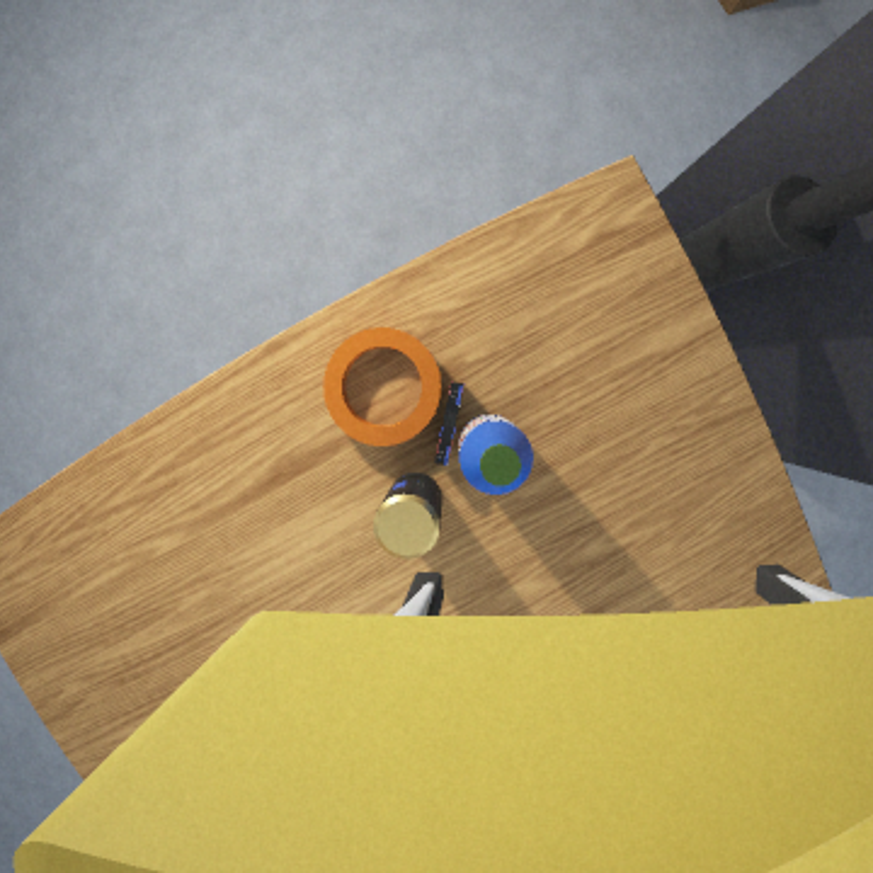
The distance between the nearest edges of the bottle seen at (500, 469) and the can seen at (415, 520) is 3.3 centimeters.
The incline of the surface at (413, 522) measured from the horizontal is 0°.
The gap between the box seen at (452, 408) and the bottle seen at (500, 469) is 0.7 centimeters.
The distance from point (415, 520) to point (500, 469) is 8.4 centimeters.
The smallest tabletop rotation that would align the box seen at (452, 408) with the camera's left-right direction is 79°.
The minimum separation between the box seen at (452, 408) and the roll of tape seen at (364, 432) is 0.7 centimeters.
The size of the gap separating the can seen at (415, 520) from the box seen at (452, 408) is 1.7 centimeters.
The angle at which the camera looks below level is 85°.
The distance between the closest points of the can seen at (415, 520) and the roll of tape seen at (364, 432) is 3.2 centimeters.
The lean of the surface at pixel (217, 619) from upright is 90°.
